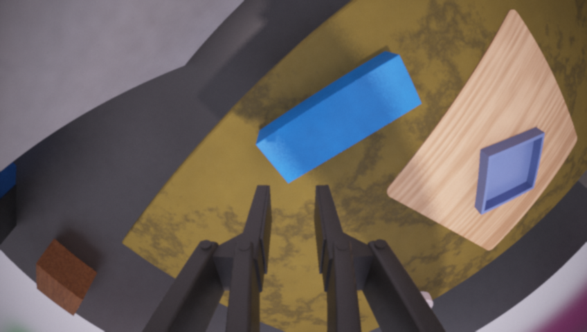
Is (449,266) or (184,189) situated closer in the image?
(184,189)

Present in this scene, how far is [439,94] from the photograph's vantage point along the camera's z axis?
220 mm

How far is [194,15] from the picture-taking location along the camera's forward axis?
54.7cm

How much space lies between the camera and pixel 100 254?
1525mm

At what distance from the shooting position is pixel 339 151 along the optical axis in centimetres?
21.4

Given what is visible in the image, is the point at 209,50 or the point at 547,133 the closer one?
the point at 547,133

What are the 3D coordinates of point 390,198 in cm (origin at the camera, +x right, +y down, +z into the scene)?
(11.3, 3.8, 28.2)

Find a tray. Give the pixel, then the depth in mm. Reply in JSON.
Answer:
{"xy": [508, 169], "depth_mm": 262}

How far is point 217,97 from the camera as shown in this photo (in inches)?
39.26

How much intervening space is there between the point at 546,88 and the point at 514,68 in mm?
81

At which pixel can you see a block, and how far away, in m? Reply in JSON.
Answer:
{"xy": [338, 116], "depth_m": 0.199}

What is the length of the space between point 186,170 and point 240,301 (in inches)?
8.45

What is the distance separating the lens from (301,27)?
34.17 inches

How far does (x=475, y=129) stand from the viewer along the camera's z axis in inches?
9.31

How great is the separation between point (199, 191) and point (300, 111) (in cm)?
14.7

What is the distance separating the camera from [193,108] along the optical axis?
1014mm

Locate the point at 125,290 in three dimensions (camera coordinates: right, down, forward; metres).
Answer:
(-1.519, 1.131, 1.771)

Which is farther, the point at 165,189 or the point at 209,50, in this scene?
the point at 209,50

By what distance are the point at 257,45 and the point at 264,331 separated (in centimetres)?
233.7
